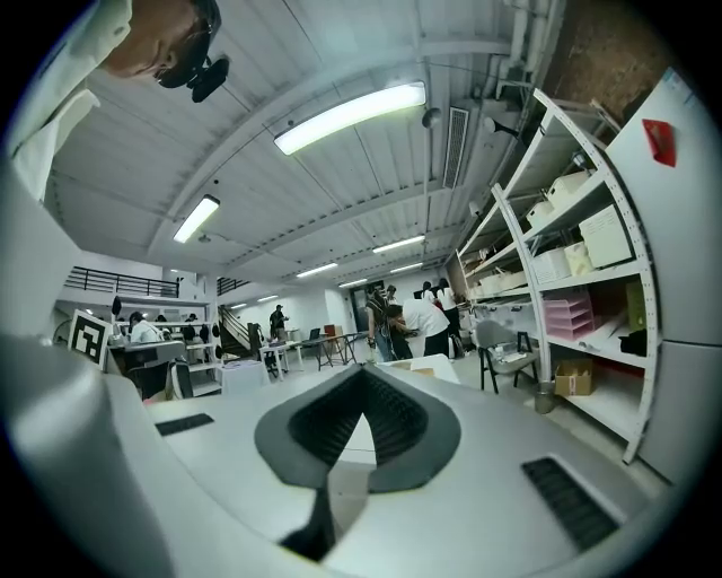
the spot at pixel (237, 208) camera distance:
204cm
the spot at pixel (306, 131) camera depth:
101cm
farther from camera (the spot at pixel (348, 216) vs the spot at pixel (439, 344)):
the spot at pixel (348, 216)
the spot at pixel (244, 143) ↔ the spot at pixel (306, 131) distance:
74cm
depth reading for the spot at pixel (490, 158):
151cm
the spot at pixel (348, 241) depth (from camera):
399cm
distance camera to the spot at pixel (244, 143):
115cm
